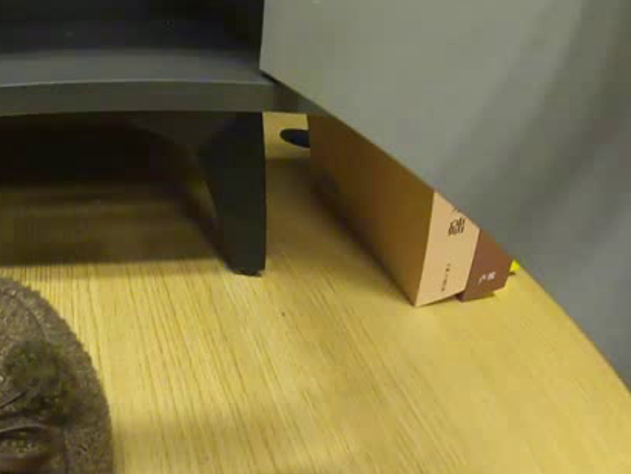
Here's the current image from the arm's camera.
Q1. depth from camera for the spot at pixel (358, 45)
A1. Approximately 16.7 cm

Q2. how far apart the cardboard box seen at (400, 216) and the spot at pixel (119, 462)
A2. Approximately 23.0 cm

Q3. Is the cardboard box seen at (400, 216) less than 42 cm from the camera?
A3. Yep

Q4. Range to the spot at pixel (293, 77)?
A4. Approximately 21.0 cm

